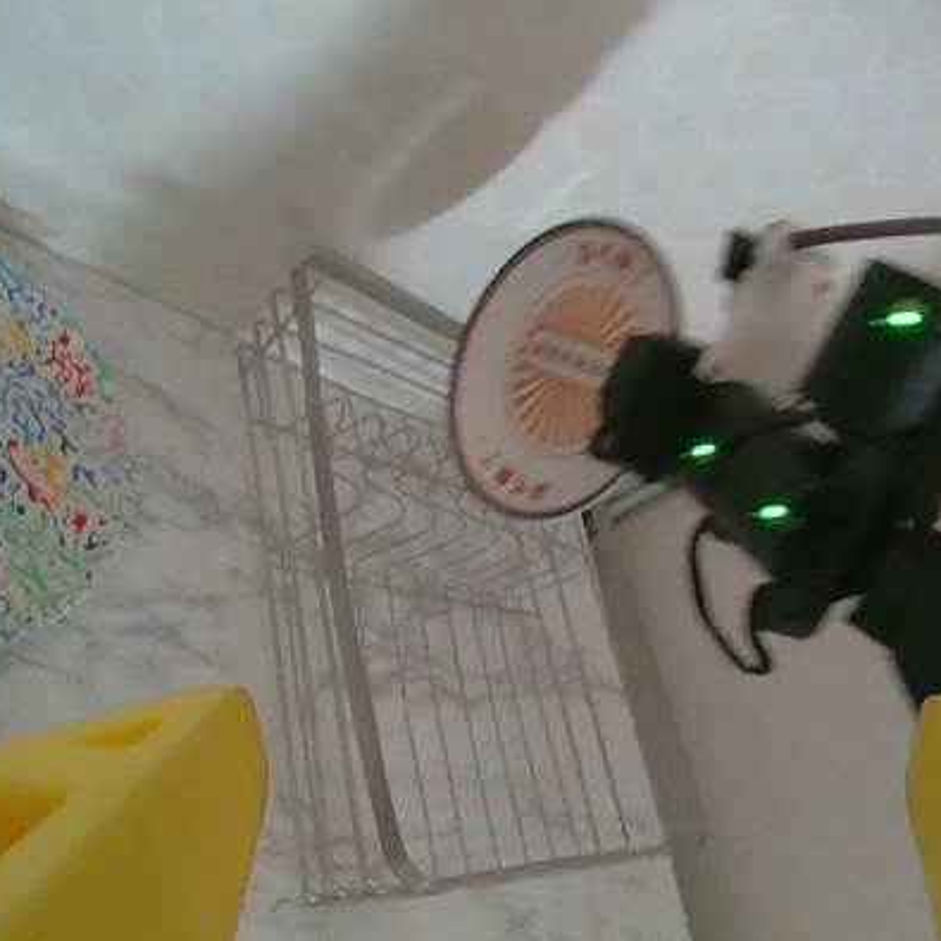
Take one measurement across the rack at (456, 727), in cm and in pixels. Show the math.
Actual size ≈ 41.5 cm
Opposite edges: (380, 289), (480, 876)
Apparent size = √((480 - 380)² + (876 - 289)²) = 595 px
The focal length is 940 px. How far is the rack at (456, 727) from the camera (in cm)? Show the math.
Depth = focal length × actual size / apparent size = 940 × 41.5 / 595 = 65.6 cm
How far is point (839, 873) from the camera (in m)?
0.785
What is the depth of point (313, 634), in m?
0.608
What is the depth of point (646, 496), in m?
0.999
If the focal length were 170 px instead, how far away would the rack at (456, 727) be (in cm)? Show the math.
Depth = focal length × actual size / apparent size = 170 × 41.5 / 595 = 11.9 cm
